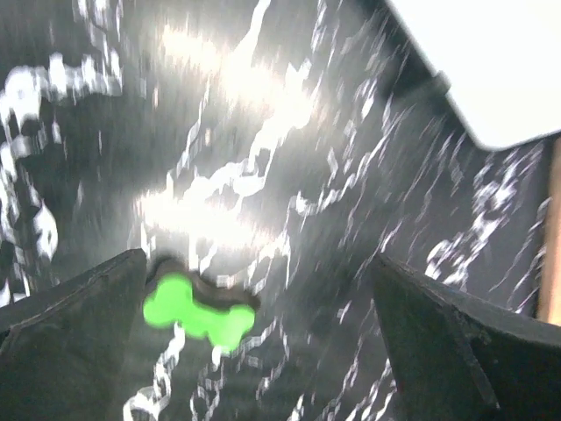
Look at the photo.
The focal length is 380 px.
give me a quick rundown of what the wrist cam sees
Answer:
A small bright green object with a dark part along its top edge is lying on a glossy black surface with white marble veining. Two dark gripper fingers come in from the bottom corners, and part of a white object shows at the top right. Light is reflecting off the surface near the middle of the view.
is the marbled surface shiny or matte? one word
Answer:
Shiny
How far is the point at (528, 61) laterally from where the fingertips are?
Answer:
158mm right
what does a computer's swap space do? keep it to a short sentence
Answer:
It uses disk storage to hold memory pages when RAM runs short.
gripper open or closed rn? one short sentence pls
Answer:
The gripper is open.
